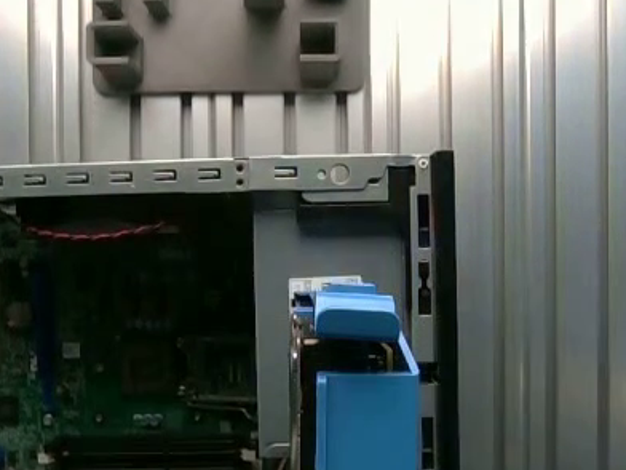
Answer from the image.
How far does the spot at pixel x=184, y=146 sit from the spot at pixel x=198, y=315?
(1) 0.130 m
(2) 0.208 m

(1)

How far does the camera sit from the spot at pixel x=321, y=192?
(1) 0.313 m
(2) 0.186 m

(1)

From the camera, how far is the spot at pixel x=347, y=0?
(1) 0.486 m
(2) 0.778 m

(1)

Camera-to-spot at pixel x=184, y=146 range?
(1) 0.484 m
(2) 0.855 m

(1)

So is the spot at pixel x=444, y=18 further from the camera than 0.8 m, would you say?
(1) Yes
(2) No

(2)

Report the depth value at the spot at pixel x=198, y=315.
(1) 0.279 m
(2) 0.761 m
(3) 0.461 m
(4) 1.256 m

(3)

Compute the depth of the spot at pixel x=71, y=291 in camera coordinates.
(1) 0.465 m
(2) 0.690 m

(1)

Tell me the distance from the viewpoint to the spot at pixel x=503, y=422.
(1) 0.912 m
(2) 0.477 m
(3) 0.250 m

(2)

